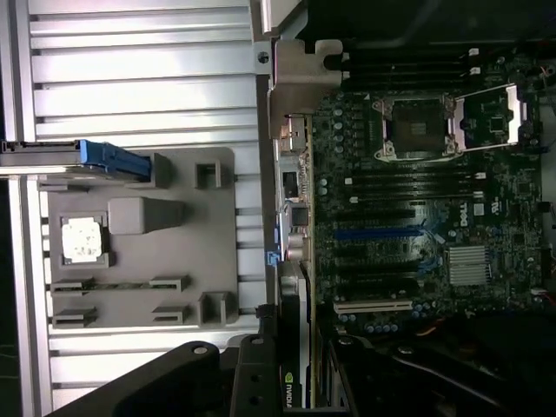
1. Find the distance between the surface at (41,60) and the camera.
0.401 metres
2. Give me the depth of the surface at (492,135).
0.389 metres
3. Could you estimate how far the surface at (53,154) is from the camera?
0.248 metres
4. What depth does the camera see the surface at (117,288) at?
0.379 metres
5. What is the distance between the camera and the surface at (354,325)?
0.387 metres
